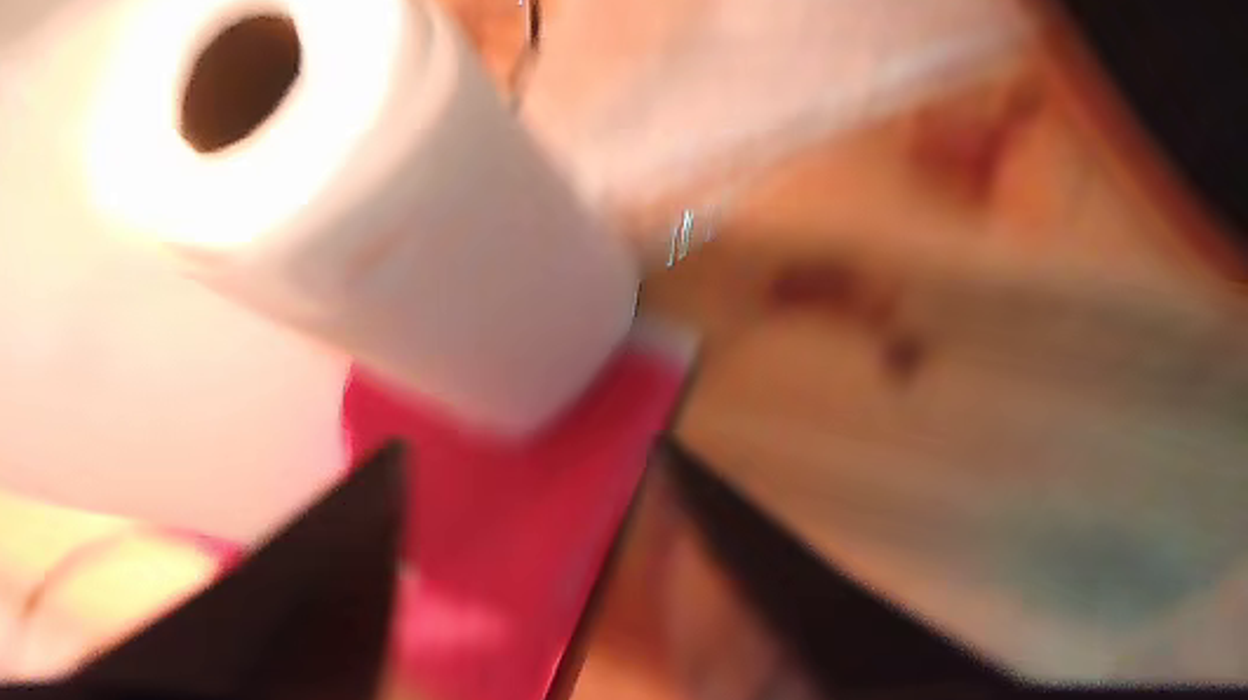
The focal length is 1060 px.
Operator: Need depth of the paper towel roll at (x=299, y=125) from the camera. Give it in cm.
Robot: about 25.2 cm
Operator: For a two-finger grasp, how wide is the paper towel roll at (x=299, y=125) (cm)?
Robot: about 8.5 cm
